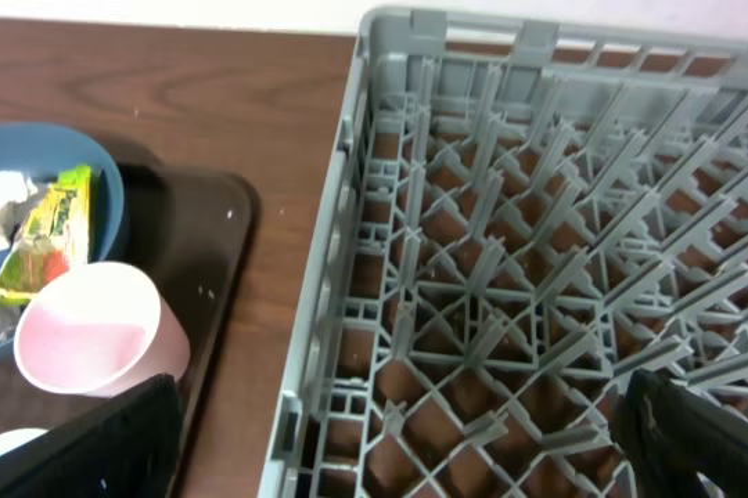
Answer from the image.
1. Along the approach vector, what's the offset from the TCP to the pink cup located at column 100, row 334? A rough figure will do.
16 centimetres
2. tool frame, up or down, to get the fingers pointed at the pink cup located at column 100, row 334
Down
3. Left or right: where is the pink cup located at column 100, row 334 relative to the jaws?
Left
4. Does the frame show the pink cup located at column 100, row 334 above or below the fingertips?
Above
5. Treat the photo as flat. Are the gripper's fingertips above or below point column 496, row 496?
Above
